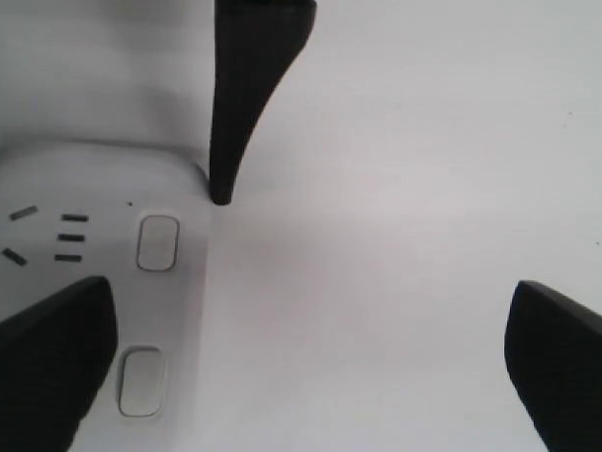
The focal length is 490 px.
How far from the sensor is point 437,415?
7.61 inches

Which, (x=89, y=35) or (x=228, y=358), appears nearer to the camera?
(x=228, y=358)

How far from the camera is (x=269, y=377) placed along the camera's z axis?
182mm

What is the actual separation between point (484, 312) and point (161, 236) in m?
0.137

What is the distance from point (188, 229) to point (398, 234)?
0.092 metres

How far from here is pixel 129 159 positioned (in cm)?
16.3

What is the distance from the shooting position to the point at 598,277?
0.226 metres

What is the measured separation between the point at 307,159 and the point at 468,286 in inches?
3.44

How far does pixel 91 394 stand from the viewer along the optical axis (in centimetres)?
11.3

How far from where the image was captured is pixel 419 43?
0.239m

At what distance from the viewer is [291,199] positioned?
202mm

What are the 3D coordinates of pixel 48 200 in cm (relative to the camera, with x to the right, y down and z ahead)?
(-7.8, -0.8, 15.3)

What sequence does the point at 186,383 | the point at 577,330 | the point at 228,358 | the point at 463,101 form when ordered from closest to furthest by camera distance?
the point at 577,330
the point at 186,383
the point at 228,358
the point at 463,101

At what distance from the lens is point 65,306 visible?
0.329 feet

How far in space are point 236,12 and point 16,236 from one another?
0.095m

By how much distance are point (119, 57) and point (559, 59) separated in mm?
220

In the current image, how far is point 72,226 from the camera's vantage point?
15.3 centimetres

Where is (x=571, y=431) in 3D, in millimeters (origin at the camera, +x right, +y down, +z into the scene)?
(53, 40, 97)

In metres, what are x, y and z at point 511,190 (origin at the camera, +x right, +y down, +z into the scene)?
(0.099, -0.017, 0.228)

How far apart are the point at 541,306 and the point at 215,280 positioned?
0.116 m

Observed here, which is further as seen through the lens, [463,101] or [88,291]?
[463,101]

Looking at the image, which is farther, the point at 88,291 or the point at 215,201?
the point at 215,201

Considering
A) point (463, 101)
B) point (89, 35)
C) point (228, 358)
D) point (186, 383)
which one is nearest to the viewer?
point (186, 383)
